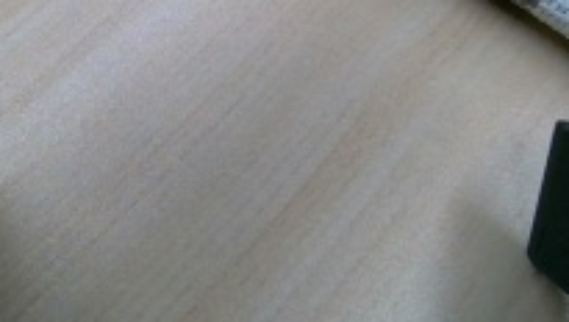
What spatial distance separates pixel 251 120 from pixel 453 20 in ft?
0.151

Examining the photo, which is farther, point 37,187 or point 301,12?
point 301,12

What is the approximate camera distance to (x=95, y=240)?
97mm

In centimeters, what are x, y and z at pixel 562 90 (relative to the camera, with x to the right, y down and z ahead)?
(5.1, -1.4, 12.0)

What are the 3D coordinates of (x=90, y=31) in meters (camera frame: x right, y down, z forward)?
(-0.037, -0.025, 0.110)

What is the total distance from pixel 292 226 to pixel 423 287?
2.2 cm

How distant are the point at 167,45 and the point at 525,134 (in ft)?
0.220

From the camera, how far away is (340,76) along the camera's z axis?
0.377 ft

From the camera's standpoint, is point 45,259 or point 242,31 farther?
point 242,31

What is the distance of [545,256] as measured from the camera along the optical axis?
0.103m

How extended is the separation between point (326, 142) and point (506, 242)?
0.033 metres

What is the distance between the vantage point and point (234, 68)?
0.368 ft

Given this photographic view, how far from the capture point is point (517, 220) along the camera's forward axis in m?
0.110

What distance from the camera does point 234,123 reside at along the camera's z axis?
10.8 cm

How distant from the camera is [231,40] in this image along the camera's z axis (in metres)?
0.114

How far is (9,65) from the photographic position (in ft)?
0.346

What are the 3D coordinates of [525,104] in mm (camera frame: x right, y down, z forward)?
(43, -11, 118)

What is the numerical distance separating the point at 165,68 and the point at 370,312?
0.055 metres

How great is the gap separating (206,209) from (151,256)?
1.2cm

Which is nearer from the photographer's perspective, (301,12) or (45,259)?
(45,259)

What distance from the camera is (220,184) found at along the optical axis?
0.341ft
